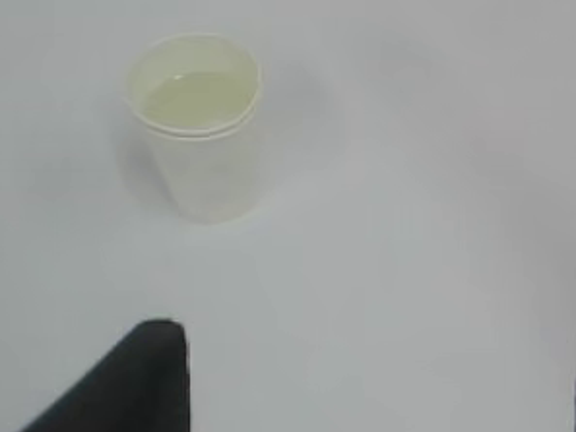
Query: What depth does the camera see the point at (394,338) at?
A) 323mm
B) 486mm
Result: B) 486mm
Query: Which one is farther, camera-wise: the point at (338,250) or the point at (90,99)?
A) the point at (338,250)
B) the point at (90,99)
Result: B) the point at (90,99)
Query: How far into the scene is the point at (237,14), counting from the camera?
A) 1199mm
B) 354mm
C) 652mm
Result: C) 652mm
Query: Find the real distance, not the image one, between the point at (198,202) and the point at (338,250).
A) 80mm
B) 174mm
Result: A) 80mm
